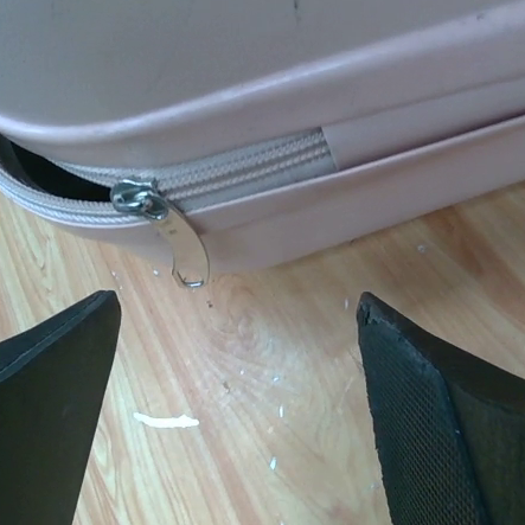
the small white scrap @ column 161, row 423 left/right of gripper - left
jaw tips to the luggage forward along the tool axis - 0.012 m
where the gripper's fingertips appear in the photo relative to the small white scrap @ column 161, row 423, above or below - above
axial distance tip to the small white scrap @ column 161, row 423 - 0.005 m
